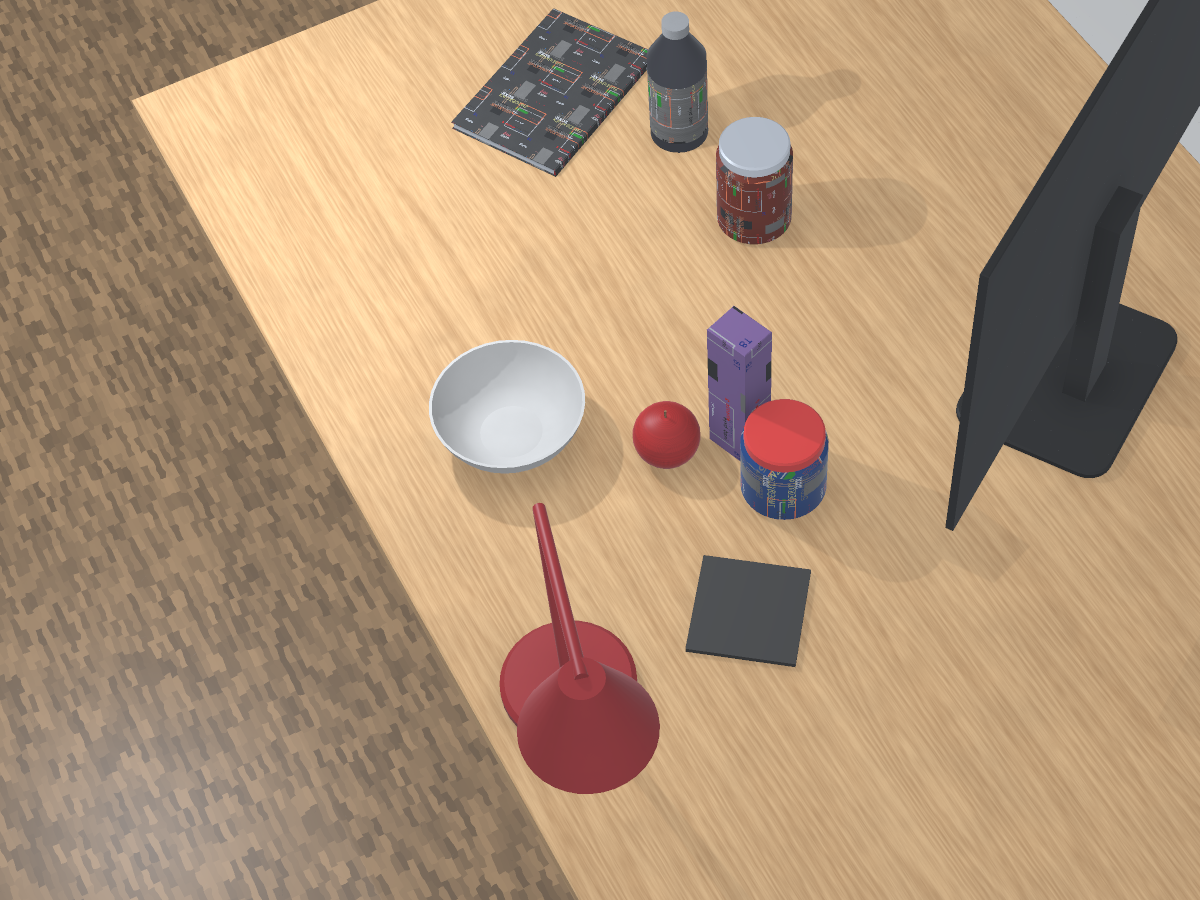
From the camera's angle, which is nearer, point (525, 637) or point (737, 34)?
point (525, 637)

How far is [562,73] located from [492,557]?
2.153ft

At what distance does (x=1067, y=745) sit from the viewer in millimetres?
2105

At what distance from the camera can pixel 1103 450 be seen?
2.277 m

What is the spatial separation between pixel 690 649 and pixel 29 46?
90.78 inches

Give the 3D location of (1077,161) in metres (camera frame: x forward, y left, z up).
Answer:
(1.906, -0.407, 0.246)

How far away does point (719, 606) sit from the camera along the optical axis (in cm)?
220.4

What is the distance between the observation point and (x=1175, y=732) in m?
2.107

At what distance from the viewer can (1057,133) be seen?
2.533 metres

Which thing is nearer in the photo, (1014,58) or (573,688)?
(573,688)

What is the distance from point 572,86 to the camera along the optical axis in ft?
8.527

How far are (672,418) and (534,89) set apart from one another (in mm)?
535

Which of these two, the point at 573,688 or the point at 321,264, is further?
the point at 321,264

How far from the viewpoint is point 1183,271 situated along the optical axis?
241.3cm

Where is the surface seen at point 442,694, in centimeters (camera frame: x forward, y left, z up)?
(320.5, 22.6, -35.1)

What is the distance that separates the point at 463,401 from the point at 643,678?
1.225ft

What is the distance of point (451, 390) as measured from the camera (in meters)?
2.335
